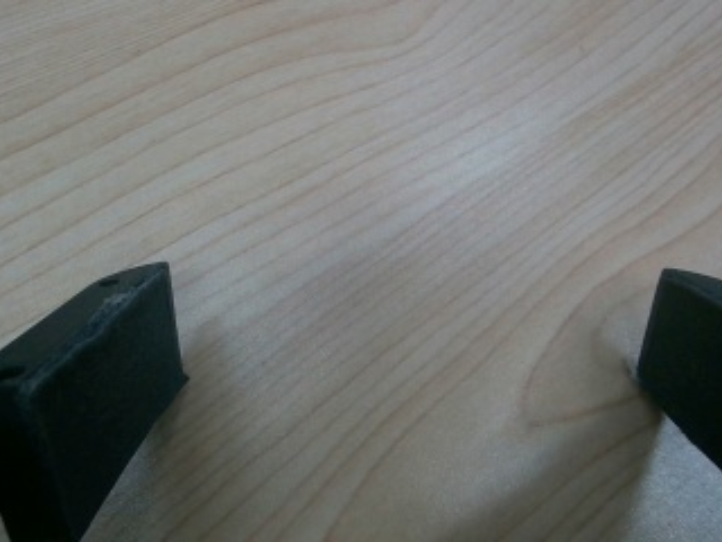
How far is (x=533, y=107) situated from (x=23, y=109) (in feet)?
0.443

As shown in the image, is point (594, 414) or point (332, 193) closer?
point (594, 414)

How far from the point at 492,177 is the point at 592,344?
45 millimetres

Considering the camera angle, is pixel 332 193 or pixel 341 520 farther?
pixel 332 193

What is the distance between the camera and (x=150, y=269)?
0.082 m

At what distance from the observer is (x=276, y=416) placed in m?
0.096

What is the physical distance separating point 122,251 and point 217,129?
39 mm

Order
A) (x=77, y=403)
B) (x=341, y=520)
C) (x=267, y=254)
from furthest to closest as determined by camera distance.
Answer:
(x=267, y=254)
(x=341, y=520)
(x=77, y=403)

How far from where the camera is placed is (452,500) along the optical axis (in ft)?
0.293

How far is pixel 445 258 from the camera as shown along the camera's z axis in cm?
11.1

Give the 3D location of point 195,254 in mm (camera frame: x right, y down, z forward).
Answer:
(-38, -4, 111)

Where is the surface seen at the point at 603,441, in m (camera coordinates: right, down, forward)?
(0.047, 0.033, 0.094)

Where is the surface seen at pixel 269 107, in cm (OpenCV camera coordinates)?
(-2.4, -4.3, 12.9)

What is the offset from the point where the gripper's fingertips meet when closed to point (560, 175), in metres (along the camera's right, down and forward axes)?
(0.039, -0.031, 0.007)

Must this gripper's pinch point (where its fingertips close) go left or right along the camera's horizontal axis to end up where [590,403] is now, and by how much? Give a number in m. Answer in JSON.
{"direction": "right", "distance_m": 0.035}

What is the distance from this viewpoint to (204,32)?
14.1cm

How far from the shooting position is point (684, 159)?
0.122 meters

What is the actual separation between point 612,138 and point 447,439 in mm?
88

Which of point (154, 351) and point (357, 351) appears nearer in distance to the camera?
point (154, 351)

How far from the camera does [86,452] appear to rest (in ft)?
0.208

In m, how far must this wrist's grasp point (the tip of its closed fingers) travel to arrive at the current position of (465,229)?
0.022

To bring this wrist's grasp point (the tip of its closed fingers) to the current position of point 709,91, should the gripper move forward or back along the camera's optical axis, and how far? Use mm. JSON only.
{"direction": "forward", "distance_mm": 19}

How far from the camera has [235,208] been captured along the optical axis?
0.381ft

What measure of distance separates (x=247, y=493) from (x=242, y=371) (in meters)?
0.023

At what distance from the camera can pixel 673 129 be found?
0.416 feet

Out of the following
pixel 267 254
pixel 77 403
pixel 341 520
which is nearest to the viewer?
pixel 77 403

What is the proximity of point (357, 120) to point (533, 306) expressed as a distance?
6.4cm
